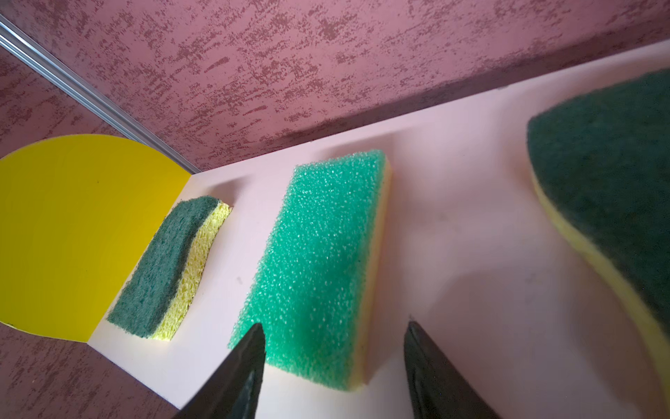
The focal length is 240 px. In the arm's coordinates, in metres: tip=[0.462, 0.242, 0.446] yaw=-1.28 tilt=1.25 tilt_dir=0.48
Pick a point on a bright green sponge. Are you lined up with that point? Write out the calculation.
Bright green sponge: pixel (310, 294)
Where the gripper would land if it went straight down: (331, 340)
Offset right in the picture: about -0.010 m
Offset up in the picture: about 0.020 m
Picture right, in the arm's axes = (cos(yaw), sin(yaw)) = (cos(-1.28), sin(-1.28)) = (0.287, -0.958)
Picture up, in the arm's axes = (-sin(yaw), cos(yaw)) = (0.958, 0.287)
Move = offset right * picture right + offset up * picture up = -0.010 * (0.287, -0.958) + 0.020 * (0.958, 0.287) = (0.016, 0.015) m
New position = tip + move = (0.462, 0.242) + (0.016, 0.015) = (0.478, 0.257) m
Length of the move = sqrt(0.016^2 + 0.015^2) = 0.022 m
Lined up (within 0.02 m)? 0.022 >= 0.02, so no
